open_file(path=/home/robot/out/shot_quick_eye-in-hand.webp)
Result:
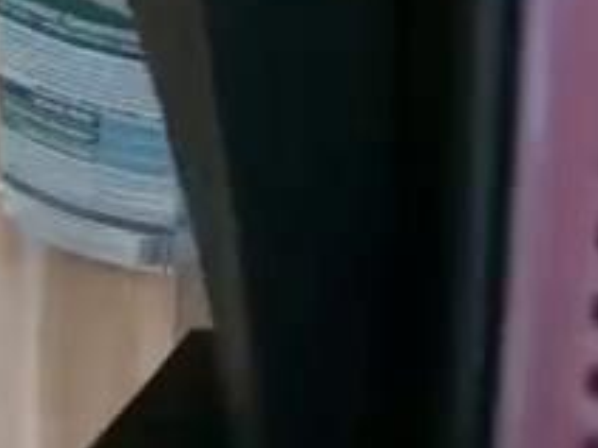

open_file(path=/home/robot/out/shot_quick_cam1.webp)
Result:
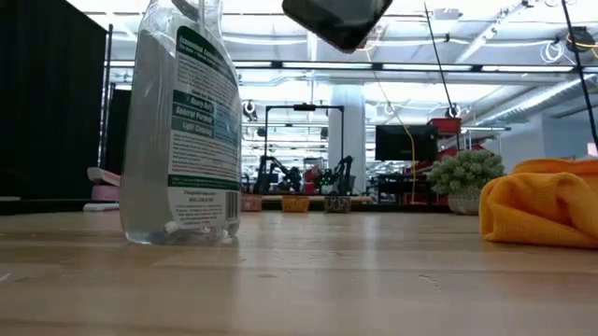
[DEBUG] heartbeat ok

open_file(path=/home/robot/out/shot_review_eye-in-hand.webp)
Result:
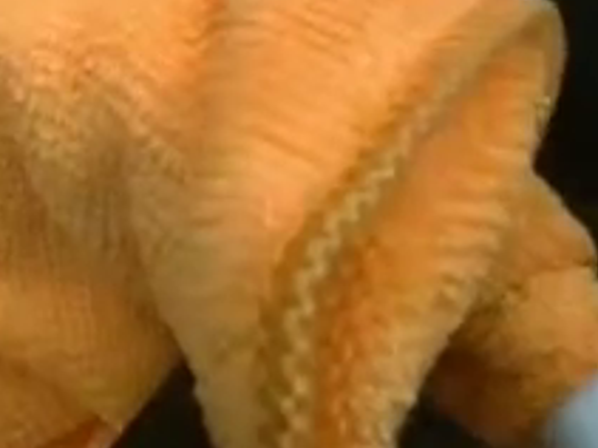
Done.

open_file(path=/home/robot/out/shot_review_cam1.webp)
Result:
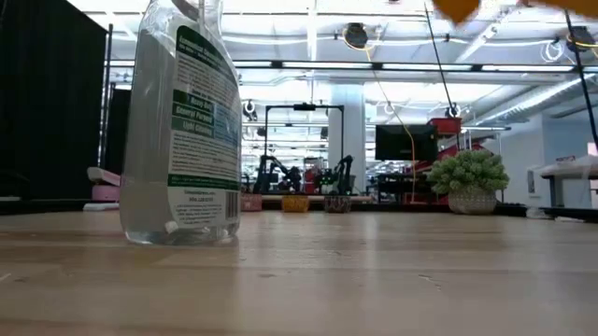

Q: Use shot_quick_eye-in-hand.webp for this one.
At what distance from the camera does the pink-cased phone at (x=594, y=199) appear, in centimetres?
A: approximately 4.7 cm
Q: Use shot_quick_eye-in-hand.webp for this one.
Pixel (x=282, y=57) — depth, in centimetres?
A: approximately 4.8 cm
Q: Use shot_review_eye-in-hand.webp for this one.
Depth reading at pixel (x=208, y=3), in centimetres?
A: approximately 9.5 cm
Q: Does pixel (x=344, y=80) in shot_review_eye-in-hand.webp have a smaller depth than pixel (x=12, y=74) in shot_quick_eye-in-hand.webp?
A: yes
